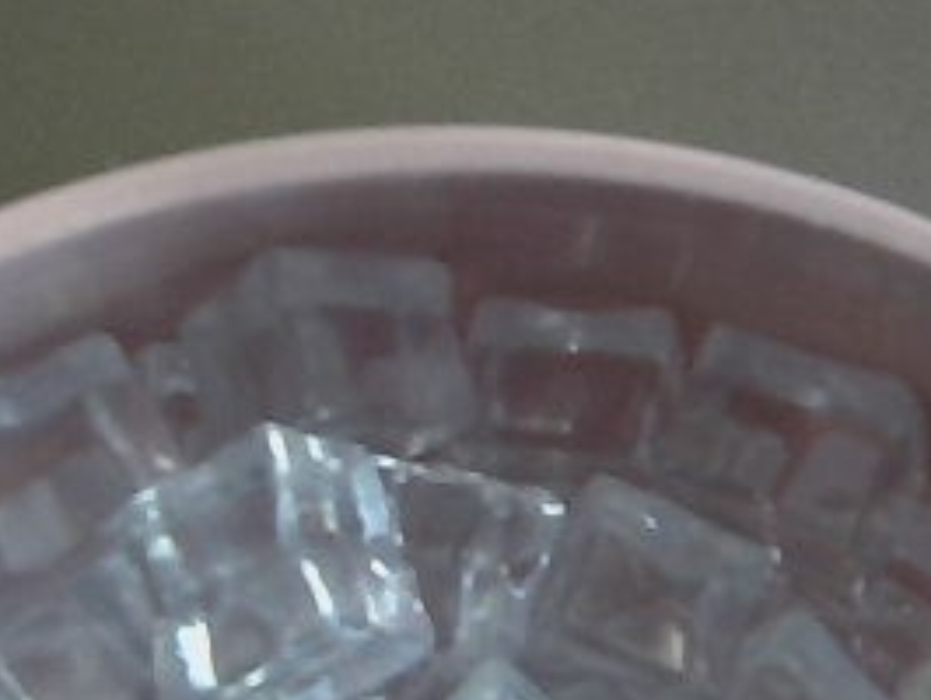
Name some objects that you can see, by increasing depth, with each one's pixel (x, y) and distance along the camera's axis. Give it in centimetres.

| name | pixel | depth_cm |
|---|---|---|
| clear plastic cube | [477, 547] | 17.7 |
| clear plastic cube | [365, 348] | 18.0 |
| clear plastic cube | [764, 435] | 18.0 |
| clear plastic cube | [565, 397] | 18.4 |

